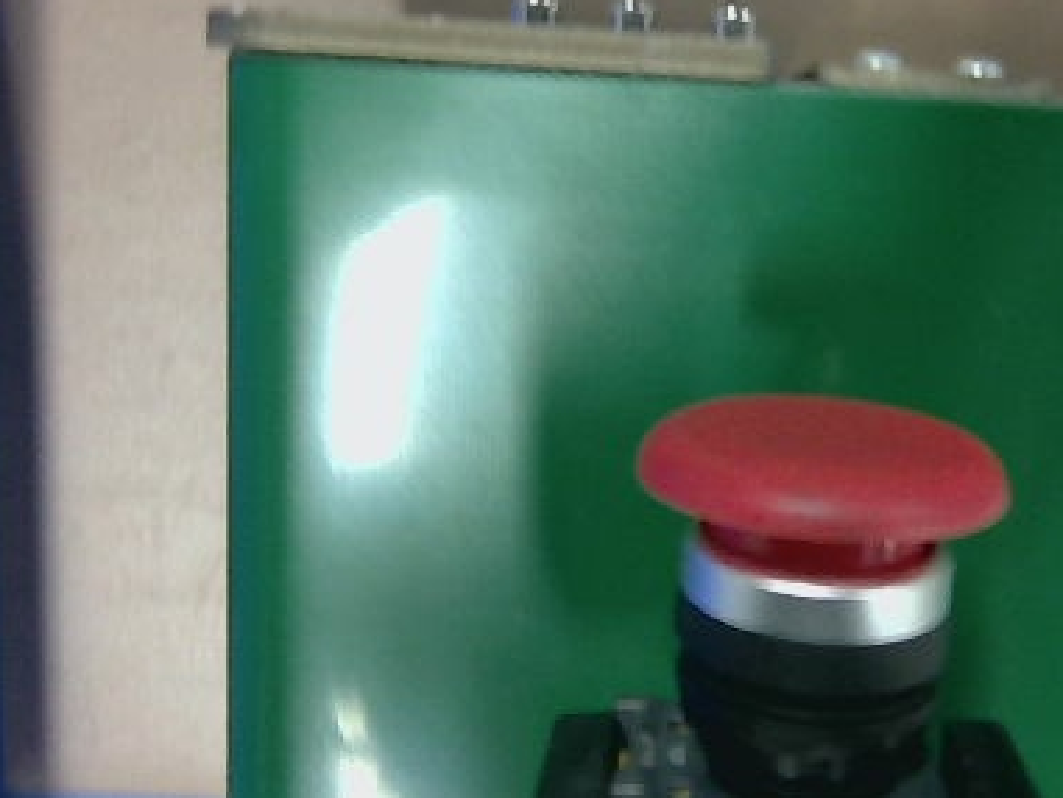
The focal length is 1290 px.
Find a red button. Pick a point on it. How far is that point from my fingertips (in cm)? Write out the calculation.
Where the fingertips would meet: pixel (796, 793), depth ≈ 16.0 cm
Red button: pixel (804, 484), depth ≈ 13.1 cm
Ahead = object depth - fingertip depth = 13.1 - 16.0 = -2.9 cm
Right of the fingertips ≈ -0.1 cm
Down from the fingertips ≈ -4.2 cm
Distance = √(ahead² + right² + down²) = √((-2.9)² + (-0.1)² + (-4.2)²) = 5.1 cm
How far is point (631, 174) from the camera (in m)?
0.184
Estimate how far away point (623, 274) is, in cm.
18.7
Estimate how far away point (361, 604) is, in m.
0.195
